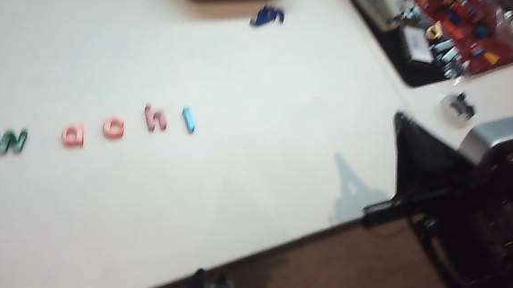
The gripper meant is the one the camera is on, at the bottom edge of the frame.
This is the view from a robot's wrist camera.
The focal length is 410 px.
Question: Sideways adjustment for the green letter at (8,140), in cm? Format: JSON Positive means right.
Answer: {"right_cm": -23.2}

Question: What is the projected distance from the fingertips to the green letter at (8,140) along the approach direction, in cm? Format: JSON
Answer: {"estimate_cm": 28.0}

